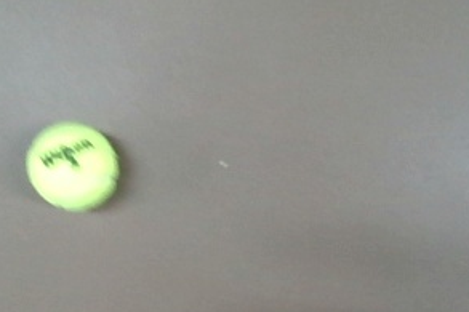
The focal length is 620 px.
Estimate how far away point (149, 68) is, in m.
0.53
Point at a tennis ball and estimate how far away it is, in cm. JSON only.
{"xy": [72, 164], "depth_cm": 47.0}
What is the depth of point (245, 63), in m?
0.53
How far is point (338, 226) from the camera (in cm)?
53.8
